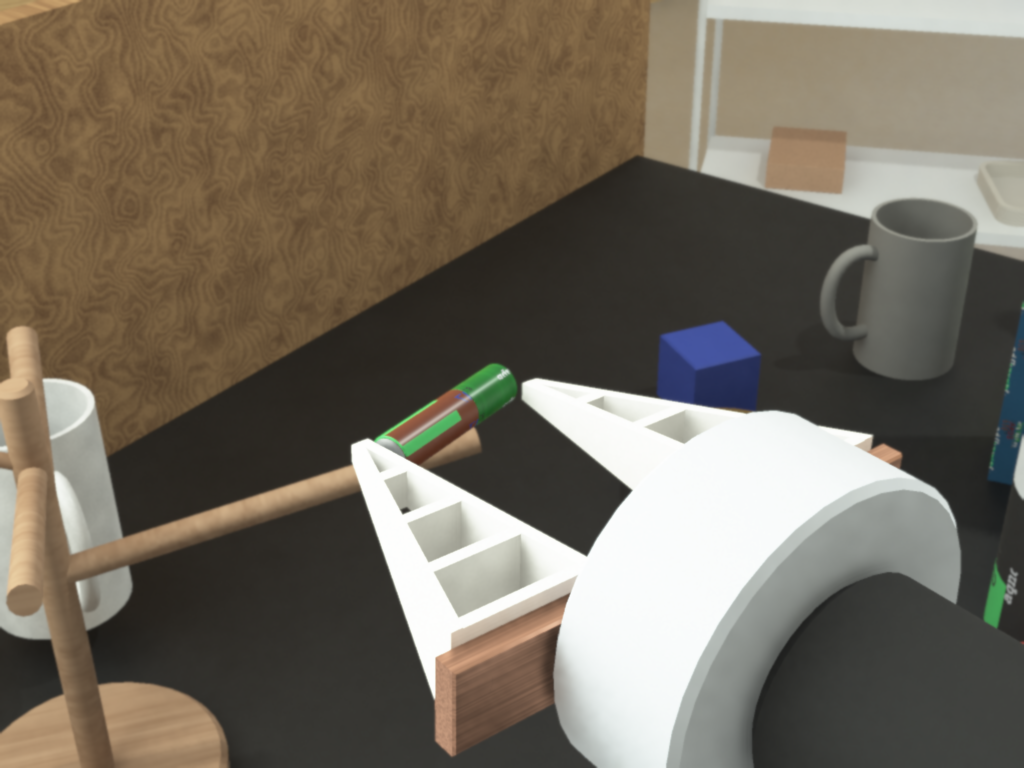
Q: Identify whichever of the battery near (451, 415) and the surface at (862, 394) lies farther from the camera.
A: The surface at (862, 394).
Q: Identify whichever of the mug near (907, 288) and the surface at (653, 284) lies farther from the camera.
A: The surface at (653, 284).
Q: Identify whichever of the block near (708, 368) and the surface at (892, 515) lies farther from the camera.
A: The block near (708, 368).
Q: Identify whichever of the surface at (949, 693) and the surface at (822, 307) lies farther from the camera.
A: The surface at (822, 307).
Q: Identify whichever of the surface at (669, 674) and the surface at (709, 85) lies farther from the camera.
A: The surface at (709, 85).
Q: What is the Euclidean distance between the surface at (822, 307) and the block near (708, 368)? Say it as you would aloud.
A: Eleven centimetres.
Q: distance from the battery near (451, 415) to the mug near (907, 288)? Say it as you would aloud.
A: Sixty-nine centimetres.
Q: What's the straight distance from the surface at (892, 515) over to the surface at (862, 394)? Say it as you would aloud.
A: Seventy-five centimetres.
